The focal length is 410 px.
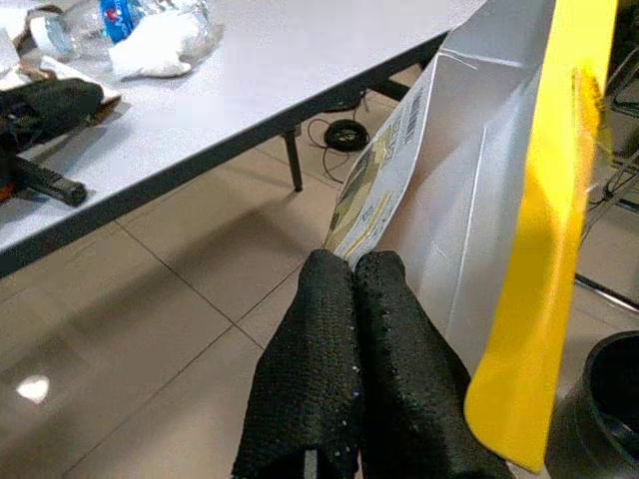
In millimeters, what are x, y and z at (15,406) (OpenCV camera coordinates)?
(-669, 373, 881)

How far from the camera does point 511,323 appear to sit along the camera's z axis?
61 mm

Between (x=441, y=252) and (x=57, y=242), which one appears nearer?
(x=441, y=252)

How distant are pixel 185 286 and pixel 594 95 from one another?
106.7 centimetres

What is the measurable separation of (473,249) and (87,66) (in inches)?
15.33

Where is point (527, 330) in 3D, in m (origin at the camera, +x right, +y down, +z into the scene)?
(0.031, 0.014, 0.060)

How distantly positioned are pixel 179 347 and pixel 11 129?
0.81 meters

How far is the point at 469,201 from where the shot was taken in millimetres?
104

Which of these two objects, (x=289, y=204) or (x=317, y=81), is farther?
(x=289, y=204)

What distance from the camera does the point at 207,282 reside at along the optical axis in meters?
1.06

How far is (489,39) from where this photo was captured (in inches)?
4.15

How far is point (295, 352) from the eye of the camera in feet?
0.20

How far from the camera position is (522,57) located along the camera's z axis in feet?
0.33

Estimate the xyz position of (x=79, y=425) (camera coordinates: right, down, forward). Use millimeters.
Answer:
(-511, 401, 850)

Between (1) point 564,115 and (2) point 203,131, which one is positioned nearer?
(1) point 564,115

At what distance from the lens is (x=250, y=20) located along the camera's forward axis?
401 millimetres

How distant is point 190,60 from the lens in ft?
1.10

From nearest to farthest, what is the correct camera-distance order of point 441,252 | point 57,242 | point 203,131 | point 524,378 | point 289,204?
point 524,378
point 441,252
point 57,242
point 203,131
point 289,204

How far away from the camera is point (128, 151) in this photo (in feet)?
0.83

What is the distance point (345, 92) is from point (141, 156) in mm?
154

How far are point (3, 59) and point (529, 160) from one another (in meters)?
0.42

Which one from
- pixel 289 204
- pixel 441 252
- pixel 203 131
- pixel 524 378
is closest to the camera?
pixel 524 378
